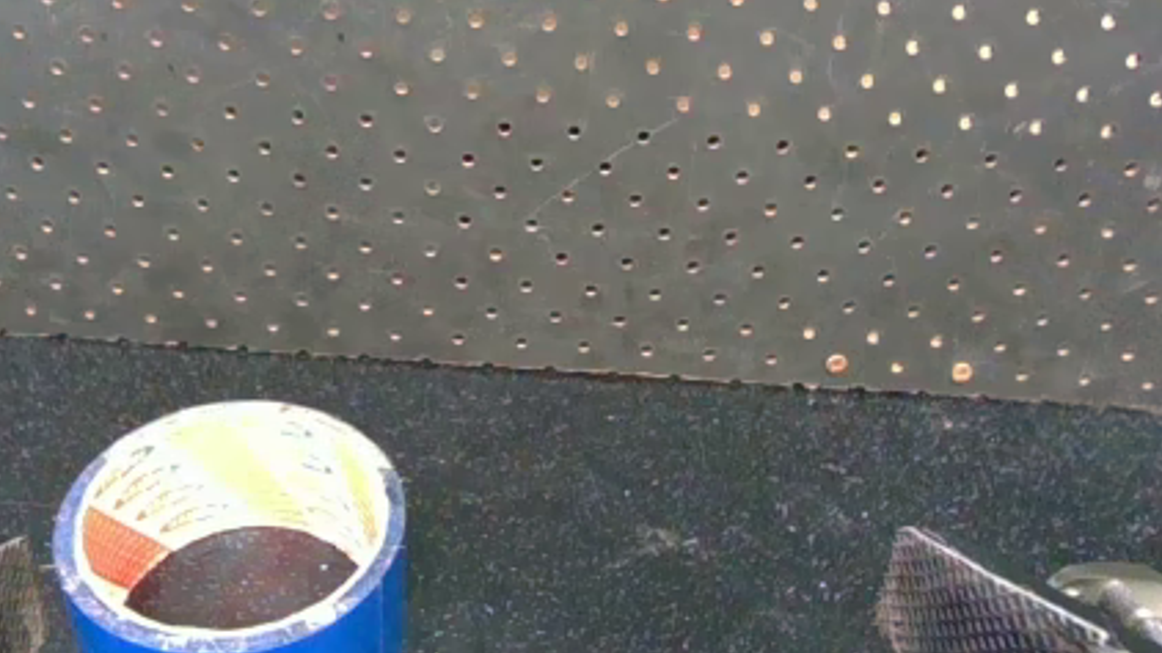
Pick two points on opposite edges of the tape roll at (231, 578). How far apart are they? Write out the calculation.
Real size ≈ 8.6 cm
Edge pixels: (59, 578), (403, 578)
Size in the image = 403 - 59 = 344 px
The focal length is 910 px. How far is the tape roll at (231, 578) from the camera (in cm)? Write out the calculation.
Distance = focal length · real size / size in the image = 910 · 8.6 / 344 = 22.8 cm
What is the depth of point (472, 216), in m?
0.351
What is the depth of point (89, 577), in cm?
22.3
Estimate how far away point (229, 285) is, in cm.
37.0
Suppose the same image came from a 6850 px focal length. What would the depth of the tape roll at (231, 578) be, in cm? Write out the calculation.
Distance = focal length · real size / size in the image = 6850 · 8.6 / 344 = 171.2 cm
